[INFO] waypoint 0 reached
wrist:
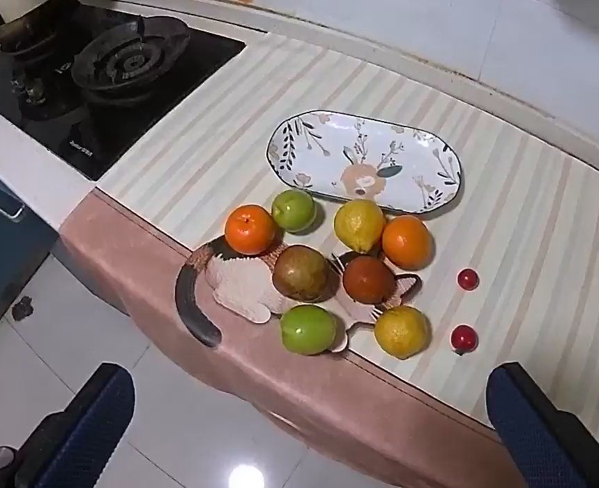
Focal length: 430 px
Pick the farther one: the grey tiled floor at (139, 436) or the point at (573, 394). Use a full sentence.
Of the grey tiled floor at (139, 436) and the point at (573, 394), the one with the larger depth is the grey tiled floor at (139, 436).
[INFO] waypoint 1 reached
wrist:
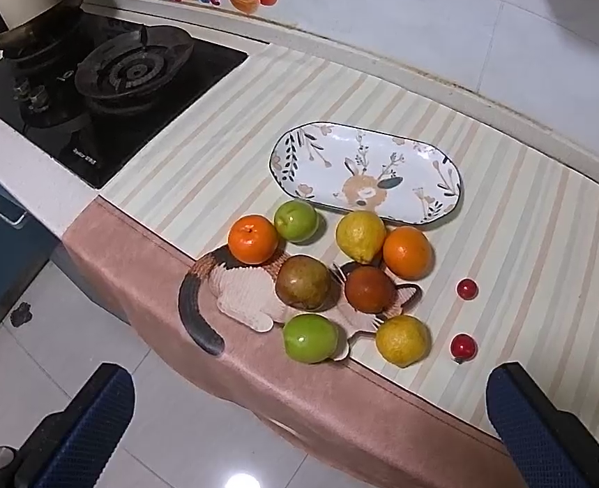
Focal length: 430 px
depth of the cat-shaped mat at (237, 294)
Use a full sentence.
The image puts the cat-shaped mat at (237, 294) at a depth of 53.4 centimetres.
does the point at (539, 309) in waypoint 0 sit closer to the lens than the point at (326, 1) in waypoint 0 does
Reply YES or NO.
YES
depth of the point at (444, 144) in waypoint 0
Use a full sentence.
The image puts the point at (444, 144) in waypoint 0 at a depth of 59.2 centimetres.
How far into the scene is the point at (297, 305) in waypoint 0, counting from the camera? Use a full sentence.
The point at (297, 305) in waypoint 0 sits 51.0 centimetres from the camera.
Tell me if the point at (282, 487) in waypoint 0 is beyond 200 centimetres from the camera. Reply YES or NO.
NO
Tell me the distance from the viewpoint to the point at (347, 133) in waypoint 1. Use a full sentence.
The depth of the point at (347, 133) in waypoint 1 is 64.4 centimetres.
